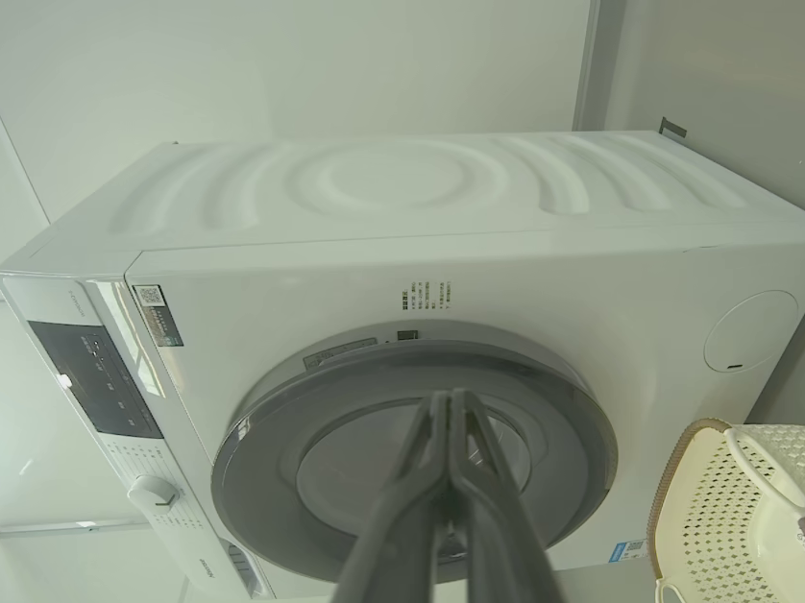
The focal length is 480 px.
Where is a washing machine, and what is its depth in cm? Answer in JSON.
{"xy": [283, 284], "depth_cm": 39.9}
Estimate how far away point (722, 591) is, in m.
0.597
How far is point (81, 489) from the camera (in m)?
1.385
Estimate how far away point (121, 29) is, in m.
0.767
